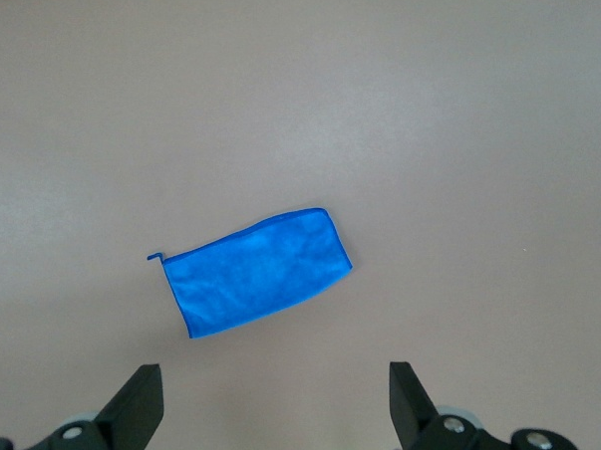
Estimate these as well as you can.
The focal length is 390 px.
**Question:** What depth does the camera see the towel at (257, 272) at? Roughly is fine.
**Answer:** 0.65 m

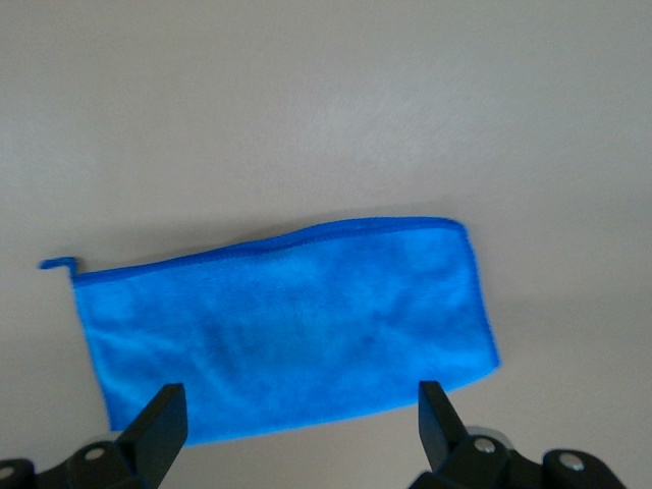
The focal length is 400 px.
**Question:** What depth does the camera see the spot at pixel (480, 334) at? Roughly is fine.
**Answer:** 0.27 m

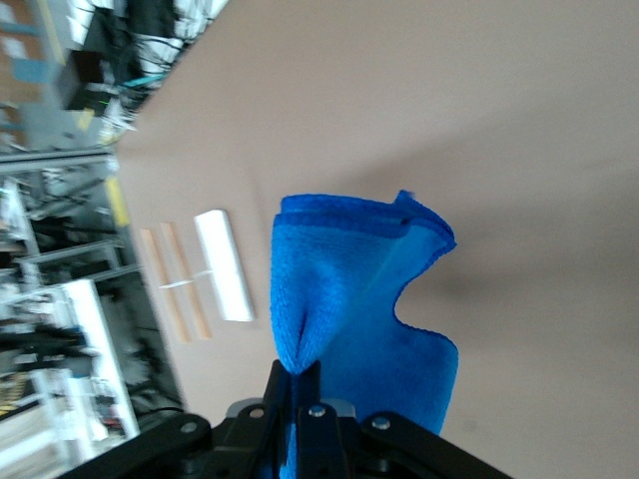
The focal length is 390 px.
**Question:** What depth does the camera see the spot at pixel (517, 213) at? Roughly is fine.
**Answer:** 0.38 m

